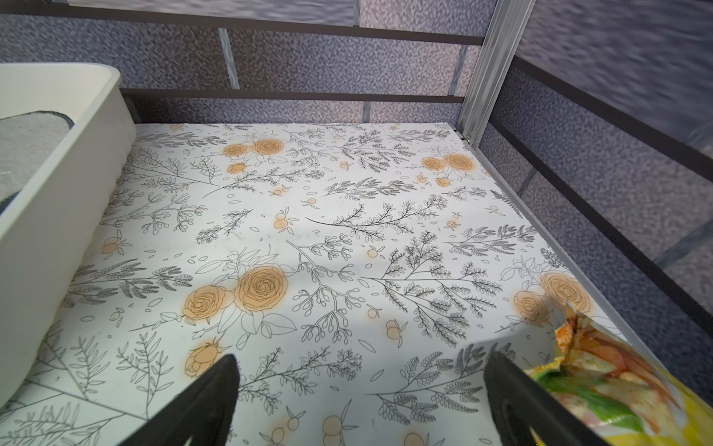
Question: Please report the distance between the lens and the point at (436, 96). Give it in inches.
Answer: 17.8

Question: What's the depth to the point at (631, 46), in inches?
Answer: 9.4

Question: Does the point at (123, 20) fall at a range of less than 5 inches from the camera?
Answer: No

Question: What's the as-the-crow-flies distance from the point at (123, 20) to the point at (535, 314), in inches?
Answer: 21.7

Question: From this vantage point, how far off is the point at (546, 208), in inches?
Answer: 13.3

Question: What's the distance from my viewpoint to the point at (535, 314), in inches?
Answer: 8.0

Question: Estimate how far from the lens the point at (313, 273) is. Give it in inches.
Answer: 8.4

Question: Is distance camera to the point at (134, 200) smaller than 15 inches?
Answer: Yes

